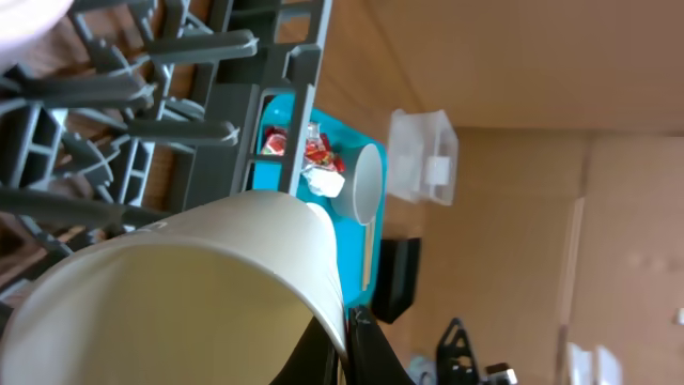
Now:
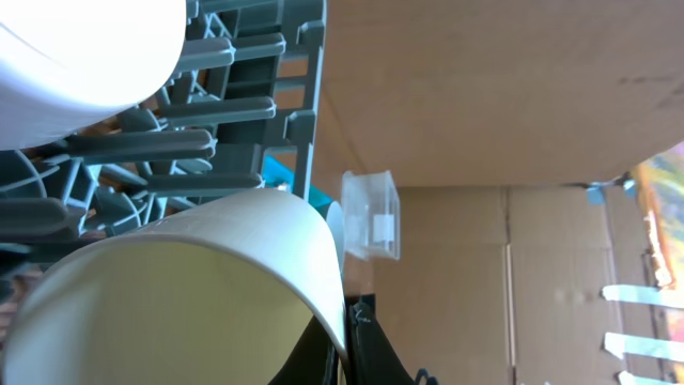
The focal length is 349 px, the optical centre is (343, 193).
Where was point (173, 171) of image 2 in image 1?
[162, 114]
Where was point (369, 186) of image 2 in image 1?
[424, 125]
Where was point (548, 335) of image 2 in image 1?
[612, 299]
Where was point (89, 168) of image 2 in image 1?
[52, 112]
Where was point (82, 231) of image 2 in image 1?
[51, 178]
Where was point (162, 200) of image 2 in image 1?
[149, 145]
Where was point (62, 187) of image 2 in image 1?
[22, 133]
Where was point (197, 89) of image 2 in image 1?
[189, 20]
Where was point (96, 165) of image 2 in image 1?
[61, 109]
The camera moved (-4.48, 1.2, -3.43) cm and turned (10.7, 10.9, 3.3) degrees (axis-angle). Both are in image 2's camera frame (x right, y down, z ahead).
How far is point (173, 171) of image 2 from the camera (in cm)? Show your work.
Same point in image 1: (162, 114)
Lens distortion: small
With the camera's turn undone = (162, 114) rotated by (-10.7, -10.9, -3.3) degrees = (70, 188)
Parallax in x = 70 - 173 = -103 px
Pixels from centre = 70 - 343 = -273 px
Depth = (focal length · move right - pixels from centre · move ahead) / parallax = (349 · (-4.48) - (-273) · (-3.43)) / (-103) = (-1563.52 - 936.39) / (-103) = -2499.91 / (-103) = 24.3 cm
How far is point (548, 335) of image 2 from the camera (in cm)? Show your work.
Same point in image 1: (612, 299)
Lens distortion: small
With the camera's turn undone = (612, 299) rotated by (-10.7, -10.9, -3.3) degrees = (539, 344)
Parallax in x = 539 - 548 = -9 px, too small to triangulate
Estimated depth ≈ 106.9 cm
